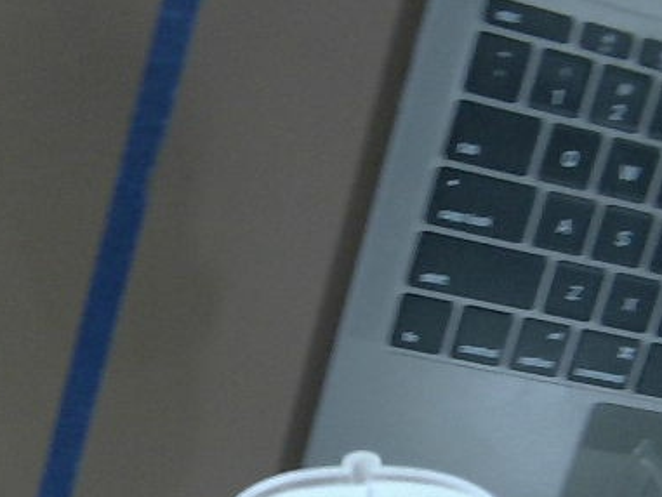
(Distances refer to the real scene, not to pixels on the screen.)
[INFO] distance the spot at pixel (195, 106) to the spot at pixel (49, 218): 5cm.
[INFO] the spot at pixel (49, 218) depth (from camera): 22cm.
[INFO] Euclidean distance the spot at pixel (244, 265) to the spot at pixel (640, 152): 12cm.
[INFO] lens-to-spot at pixel (412, 129) distance: 23cm.
[INFO] camera-to-spot at pixel (167, 445) distance: 24cm.
[INFO] viewer distance to the spot at pixel (640, 152): 24cm.
[INFO] depth of the spot at pixel (640, 105): 24cm.
[INFO] depth at the spot at pixel (195, 106): 22cm.
